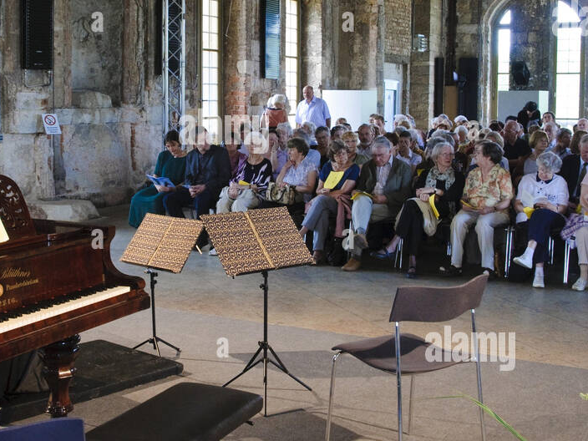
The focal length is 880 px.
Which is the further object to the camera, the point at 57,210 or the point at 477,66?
the point at 477,66

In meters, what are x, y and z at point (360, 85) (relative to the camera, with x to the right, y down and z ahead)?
(1.27, -2.59, 17.02)

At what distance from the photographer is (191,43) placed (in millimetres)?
12634

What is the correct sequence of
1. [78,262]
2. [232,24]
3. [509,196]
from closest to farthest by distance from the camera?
[78,262] < [509,196] < [232,24]

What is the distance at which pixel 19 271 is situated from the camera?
3.27 meters

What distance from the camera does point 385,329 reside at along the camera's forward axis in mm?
5928

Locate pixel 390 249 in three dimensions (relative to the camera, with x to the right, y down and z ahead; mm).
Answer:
(848, 251, 7967)

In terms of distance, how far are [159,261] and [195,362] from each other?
2.61 feet

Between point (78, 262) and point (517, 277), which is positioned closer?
point (78, 262)

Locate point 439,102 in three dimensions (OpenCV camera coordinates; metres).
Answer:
(3.77, -3.08, 23.21)

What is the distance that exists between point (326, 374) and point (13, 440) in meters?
3.15

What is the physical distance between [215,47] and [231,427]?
38.9 ft

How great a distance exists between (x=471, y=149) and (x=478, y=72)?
586 inches

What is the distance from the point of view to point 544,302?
22.1 feet

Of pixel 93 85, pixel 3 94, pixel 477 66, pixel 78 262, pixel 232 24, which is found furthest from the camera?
pixel 477 66

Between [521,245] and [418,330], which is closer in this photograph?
[418,330]

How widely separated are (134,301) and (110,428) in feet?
3.16

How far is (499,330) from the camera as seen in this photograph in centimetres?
594

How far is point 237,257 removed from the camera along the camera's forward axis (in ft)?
14.5

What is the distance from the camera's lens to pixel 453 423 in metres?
4.34

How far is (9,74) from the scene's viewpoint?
913 centimetres

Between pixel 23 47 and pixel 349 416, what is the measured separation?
6.36m

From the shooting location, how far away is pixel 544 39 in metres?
15.7
